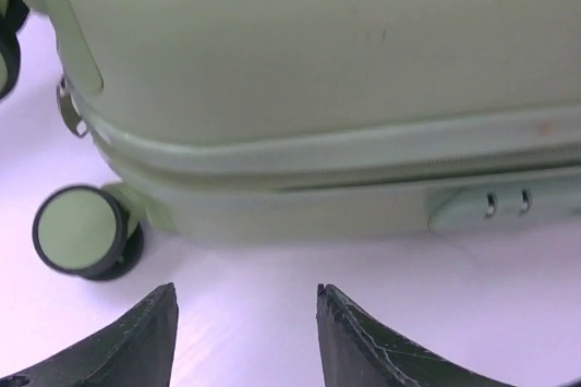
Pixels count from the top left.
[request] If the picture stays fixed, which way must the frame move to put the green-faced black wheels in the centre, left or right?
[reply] Left.
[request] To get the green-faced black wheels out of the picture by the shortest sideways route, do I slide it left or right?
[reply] Left.
